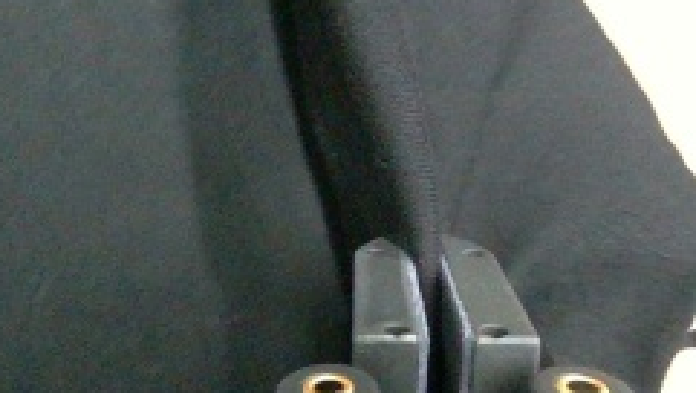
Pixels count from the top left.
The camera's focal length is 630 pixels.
Operator: Where along the depth axis is the point at (90, 148), counting from the camera?
A) 93 mm
B) 20 mm
C) 43 mm
Robot: A) 93 mm
Operator: Estimate, in the real 3D scene, the distance from the point at (229, 105) to the point at (399, 157).
A) 10 mm
B) 6 mm
C) 34 mm
D) 19 mm
Robot: C) 34 mm
Operator: Find the distance between the point at (79, 166) and the camera.
A) 177 mm
B) 91 mm
Robot: B) 91 mm
Operator: the depth at the point at (607, 177)?
A) 103 mm
B) 196 mm
Robot: B) 196 mm
Operator: Estimate the distance from the camera to the point at (342, 166).
A) 125 mm
B) 68 mm
C) 229 mm
Robot: A) 125 mm
Operator: What's the depth of the point at (399, 157) in this frame?
A) 206 mm
B) 110 mm
C) 32 mm
D) 59 mm
Robot: B) 110 mm
Operator: What's the depth of the point at (249, 96) in this frame?
A) 399 mm
B) 714 mm
C) 223 mm
D) 125 mm
Robot: D) 125 mm
